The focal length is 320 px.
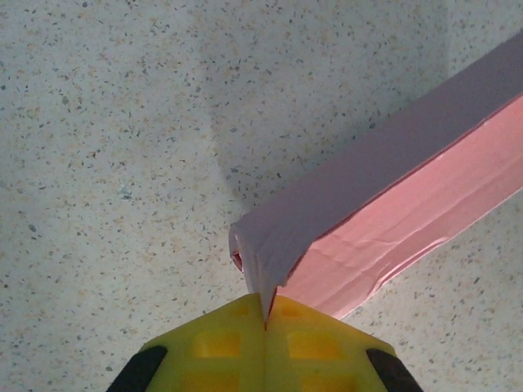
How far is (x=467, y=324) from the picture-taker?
0.222 metres

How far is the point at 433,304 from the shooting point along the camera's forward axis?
0.722ft

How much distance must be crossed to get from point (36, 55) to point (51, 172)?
76 millimetres

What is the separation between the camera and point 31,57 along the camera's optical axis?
202mm

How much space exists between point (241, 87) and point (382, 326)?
0.189 meters

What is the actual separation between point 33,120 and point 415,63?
0.257m

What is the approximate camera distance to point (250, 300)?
8.4 centimetres

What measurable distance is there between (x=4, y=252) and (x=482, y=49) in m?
0.348

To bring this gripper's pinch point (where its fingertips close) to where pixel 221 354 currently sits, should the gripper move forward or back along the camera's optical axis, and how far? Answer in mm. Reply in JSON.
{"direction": "back", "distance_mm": 22}

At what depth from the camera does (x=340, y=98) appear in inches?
8.40

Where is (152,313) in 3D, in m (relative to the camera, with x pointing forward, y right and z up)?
(0.210, -0.072, -0.078)

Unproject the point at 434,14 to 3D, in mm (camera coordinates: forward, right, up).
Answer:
(215, 118, 124)

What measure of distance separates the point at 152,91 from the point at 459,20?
0.703ft

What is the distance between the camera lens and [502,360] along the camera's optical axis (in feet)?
0.733

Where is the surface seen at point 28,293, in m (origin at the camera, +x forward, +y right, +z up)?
(0.206, -0.153, -0.064)

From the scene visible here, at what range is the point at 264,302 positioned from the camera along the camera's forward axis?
8.2cm

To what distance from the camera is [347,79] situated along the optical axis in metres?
0.213

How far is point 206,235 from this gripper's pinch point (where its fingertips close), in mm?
124

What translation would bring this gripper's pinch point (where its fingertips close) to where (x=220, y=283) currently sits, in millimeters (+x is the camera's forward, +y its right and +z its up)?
(119, -29, -24)

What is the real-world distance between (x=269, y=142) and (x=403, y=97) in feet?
0.318

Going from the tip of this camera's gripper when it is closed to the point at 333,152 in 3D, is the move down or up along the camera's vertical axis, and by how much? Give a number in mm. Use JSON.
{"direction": "up", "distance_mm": 63}

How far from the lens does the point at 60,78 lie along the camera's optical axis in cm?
20.4
